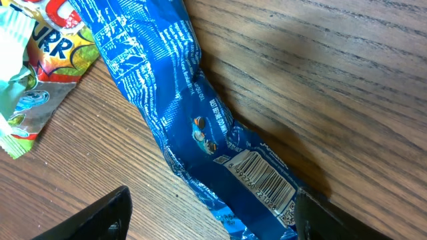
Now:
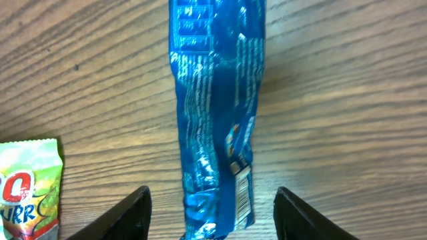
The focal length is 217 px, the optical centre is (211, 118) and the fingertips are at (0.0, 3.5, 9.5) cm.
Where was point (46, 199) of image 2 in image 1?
[88, 47]
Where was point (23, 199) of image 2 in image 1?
[66, 28]
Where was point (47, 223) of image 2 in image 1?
[69, 74]
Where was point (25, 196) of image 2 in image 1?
[70, 26]
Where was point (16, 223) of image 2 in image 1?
[41, 49]
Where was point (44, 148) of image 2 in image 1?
out of view
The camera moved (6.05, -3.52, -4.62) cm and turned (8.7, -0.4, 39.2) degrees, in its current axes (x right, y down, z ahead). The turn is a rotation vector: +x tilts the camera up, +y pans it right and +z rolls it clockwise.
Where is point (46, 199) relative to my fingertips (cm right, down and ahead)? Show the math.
Match in image 1: (88, 47)
Lens distortion: small
With the camera's turn undone = (88, 47) rotated by (-8.7, 0.4, -39.2) degrees = (85, 170)
Parallax in x = 85 - 46 = 39 px
Pixels from centre = 85 - 211 = -126 px
Depth = (focal length * move right - pixels from centre * move ahead) / parallax = (217 * 6.05 - (-126) * (-4.62)) / 39 = (1312.85 - 582.12) / 39 = 730.73 / 39 = 18.7 cm
Right of the camera: about -14.4 cm
Down from the camera: about 7.0 cm
Offset = (right, down, depth) - fingertips = (-14.4, 7.0, 18.7) - (0.0, 3.5, 9.5) = (-14.4, 3.5, 9.2) cm
Between the fingers? no
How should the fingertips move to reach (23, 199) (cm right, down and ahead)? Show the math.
Match in image 1: (66, 28)
Lens distortion: small
With the camera's turn undone = (66, 28) rotated by (-8.7, 0.4, -39.2) degrees = (57, 169)
Parallax in x = 57 - 23 = 34 px
Pixels from centre = 57 - 211 = -154 px
Depth = (focal length * move right - pixels from centre * move ahead) / parallax = (217 * 6.05 - (-154) * (-4.62)) / 34 = (1312.85 - 711.48) / 34 = 601.37 / 34 = 17.7 cm
Right of the camera: about -15.6 cm
Down from the camera: about 6.6 cm
Offset = (right, down, depth) - fingertips = (-15.6, 6.6, 17.7) - (0.0, 3.5, 9.5) = (-15.6, 3.1, 8.2) cm
Between the fingers? no
